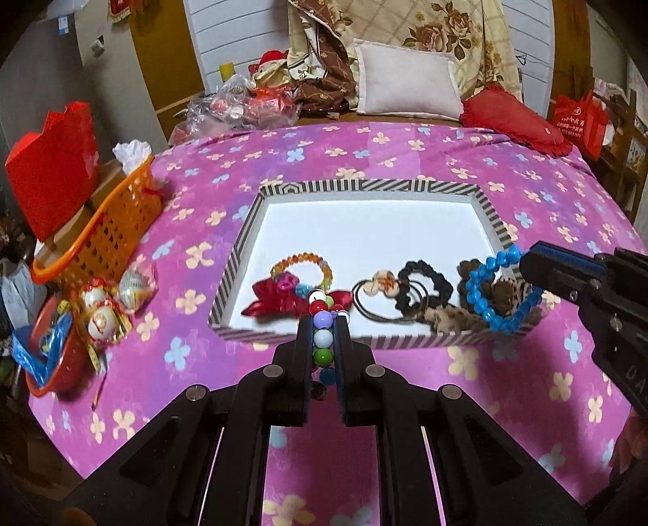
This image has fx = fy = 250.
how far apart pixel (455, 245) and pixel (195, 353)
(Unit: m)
0.334 m
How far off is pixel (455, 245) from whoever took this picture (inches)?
11.2 in
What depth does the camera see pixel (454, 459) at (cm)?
4.4 cm
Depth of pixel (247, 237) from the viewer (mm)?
309 mm
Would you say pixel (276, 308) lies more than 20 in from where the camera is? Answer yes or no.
No
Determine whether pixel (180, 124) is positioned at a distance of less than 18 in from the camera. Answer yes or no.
No
